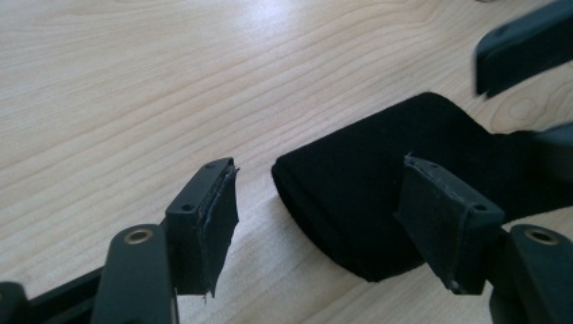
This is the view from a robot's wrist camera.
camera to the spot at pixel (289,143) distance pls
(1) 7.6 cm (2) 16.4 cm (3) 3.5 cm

(2)

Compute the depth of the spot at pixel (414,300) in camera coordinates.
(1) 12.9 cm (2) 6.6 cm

(1)

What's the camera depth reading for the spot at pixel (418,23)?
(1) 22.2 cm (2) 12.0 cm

(1)

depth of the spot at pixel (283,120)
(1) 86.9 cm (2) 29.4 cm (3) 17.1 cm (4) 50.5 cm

(3)

